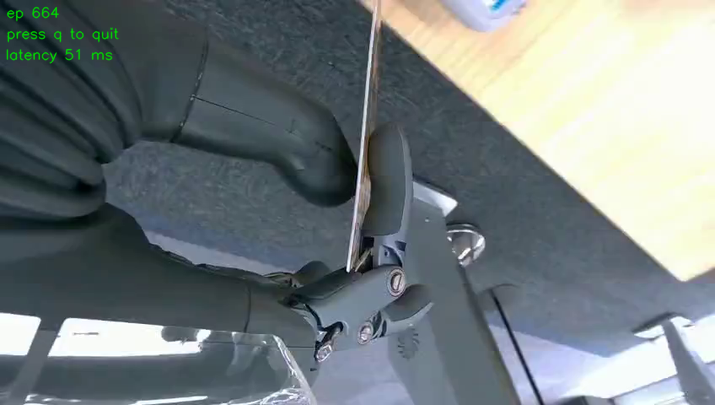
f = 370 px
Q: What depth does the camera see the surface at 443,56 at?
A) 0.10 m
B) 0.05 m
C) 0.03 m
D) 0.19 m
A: D
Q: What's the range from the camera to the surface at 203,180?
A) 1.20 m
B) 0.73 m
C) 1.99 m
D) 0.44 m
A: A
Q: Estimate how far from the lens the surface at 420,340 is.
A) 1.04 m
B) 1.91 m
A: A
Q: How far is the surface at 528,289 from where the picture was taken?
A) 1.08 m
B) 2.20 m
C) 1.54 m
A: B
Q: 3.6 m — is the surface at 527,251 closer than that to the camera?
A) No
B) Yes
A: B
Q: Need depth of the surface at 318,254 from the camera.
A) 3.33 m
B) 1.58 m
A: B
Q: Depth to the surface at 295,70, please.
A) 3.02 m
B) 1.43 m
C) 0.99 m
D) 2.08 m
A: C
